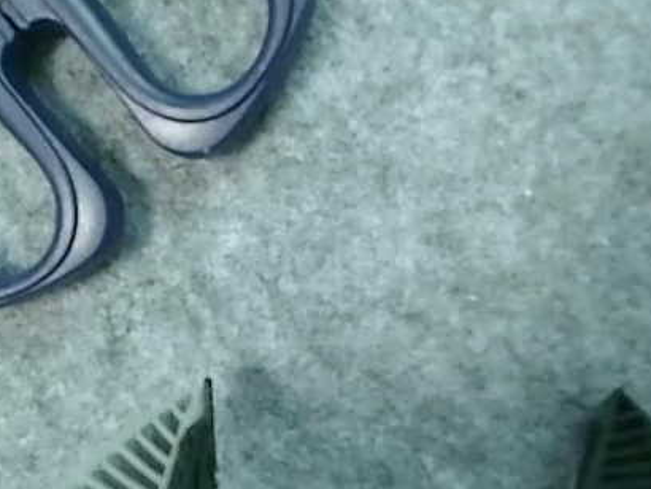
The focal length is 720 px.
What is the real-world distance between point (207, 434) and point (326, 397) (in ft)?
0.07

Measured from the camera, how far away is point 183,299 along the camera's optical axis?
0.12 meters

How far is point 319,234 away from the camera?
11.5 centimetres

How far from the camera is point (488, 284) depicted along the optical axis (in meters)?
0.11

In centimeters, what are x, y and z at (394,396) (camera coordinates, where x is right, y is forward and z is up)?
(1.1, 11.7, -2.5)

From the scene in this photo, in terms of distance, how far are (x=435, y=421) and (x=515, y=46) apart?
2.35 inches

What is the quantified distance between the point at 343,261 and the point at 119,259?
0.123ft

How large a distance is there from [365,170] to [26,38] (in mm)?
56

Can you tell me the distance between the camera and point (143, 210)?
11.7 centimetres

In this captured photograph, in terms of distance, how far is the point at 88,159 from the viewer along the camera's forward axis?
0.11 metres

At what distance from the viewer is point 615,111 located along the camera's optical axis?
0.11m

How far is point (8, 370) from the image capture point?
12.2 cm

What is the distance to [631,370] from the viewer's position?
0.11m

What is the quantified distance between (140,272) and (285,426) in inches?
1.40

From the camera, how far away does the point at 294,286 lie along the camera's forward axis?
0.12 metres

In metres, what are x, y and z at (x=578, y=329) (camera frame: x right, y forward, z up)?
(0.040, 0.114, -0.013)

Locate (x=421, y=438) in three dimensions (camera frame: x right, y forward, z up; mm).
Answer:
(16, 118, -32)

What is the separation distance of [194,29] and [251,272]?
0.04 metres
